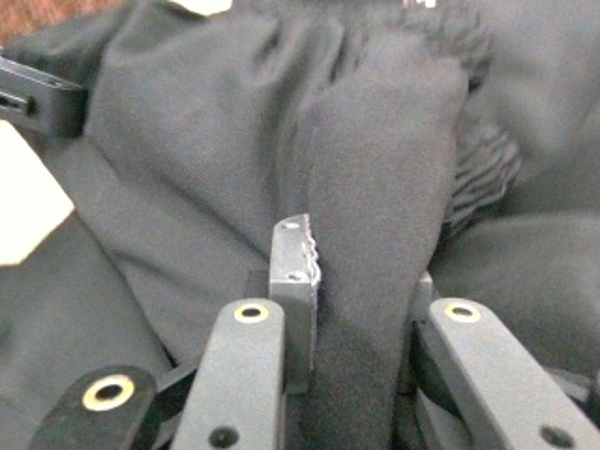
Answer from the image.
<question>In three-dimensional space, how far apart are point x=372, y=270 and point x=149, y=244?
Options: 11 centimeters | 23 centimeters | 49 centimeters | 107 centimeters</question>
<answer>11 centimeters</answer>
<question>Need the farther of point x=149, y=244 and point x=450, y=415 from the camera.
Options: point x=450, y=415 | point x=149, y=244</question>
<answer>point x=149, y=244</answer>
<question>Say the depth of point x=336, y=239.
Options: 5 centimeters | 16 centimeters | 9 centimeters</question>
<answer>9 centimeters</answer>
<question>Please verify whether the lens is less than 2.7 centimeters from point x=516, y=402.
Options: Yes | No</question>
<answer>No</answer>
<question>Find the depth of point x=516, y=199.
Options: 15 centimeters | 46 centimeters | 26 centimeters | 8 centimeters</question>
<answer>15 centimeters</answer>
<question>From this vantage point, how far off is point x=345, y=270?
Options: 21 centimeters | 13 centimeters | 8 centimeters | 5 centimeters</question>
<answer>8 centimeters</answer>
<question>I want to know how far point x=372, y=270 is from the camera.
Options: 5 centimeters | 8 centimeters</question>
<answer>8 centimeters</answer>
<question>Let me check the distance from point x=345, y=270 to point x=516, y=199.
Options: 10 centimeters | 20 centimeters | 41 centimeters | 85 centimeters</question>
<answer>10 centimeters</answer>
